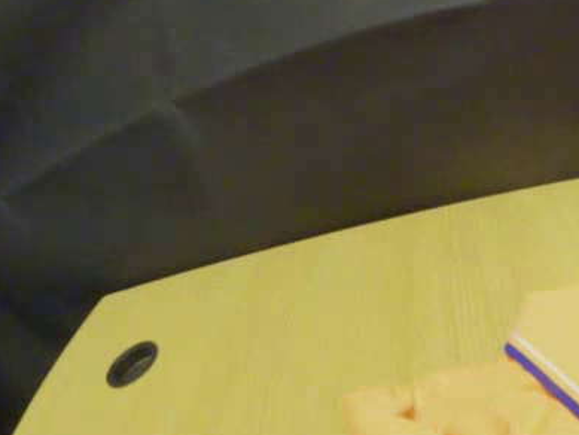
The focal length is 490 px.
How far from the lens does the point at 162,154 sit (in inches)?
18.99

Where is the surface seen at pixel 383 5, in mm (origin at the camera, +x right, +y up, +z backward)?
(58, 201, -359)

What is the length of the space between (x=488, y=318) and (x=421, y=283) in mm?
65

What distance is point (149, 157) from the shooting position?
0.488 meters

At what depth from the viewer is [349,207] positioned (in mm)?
446

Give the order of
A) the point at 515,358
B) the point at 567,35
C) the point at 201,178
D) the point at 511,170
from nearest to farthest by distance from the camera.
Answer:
the point at 515,358
the point at 567,35
the point at 511,170
the point at 201,178

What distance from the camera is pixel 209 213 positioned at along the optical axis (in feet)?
1.627

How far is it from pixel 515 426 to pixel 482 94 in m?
0.304

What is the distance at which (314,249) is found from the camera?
1.352 ft

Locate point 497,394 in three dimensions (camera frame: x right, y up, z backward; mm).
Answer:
(90, -90, -184)

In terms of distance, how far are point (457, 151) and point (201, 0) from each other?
0.291m

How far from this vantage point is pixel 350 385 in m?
0.241

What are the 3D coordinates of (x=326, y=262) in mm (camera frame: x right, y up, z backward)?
(30, -41, -381)

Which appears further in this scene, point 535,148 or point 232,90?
point 232,90

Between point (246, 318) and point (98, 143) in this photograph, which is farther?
point (98, 143)

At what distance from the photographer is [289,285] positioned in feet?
1.220

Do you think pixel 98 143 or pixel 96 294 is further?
pixel 96 294

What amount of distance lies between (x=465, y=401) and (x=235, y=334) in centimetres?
19.4

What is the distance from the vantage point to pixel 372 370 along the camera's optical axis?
0.244m

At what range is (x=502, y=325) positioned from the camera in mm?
229

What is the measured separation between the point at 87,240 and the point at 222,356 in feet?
1.092

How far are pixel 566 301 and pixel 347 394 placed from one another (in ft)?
0.425

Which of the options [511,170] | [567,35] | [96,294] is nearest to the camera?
[567,35]
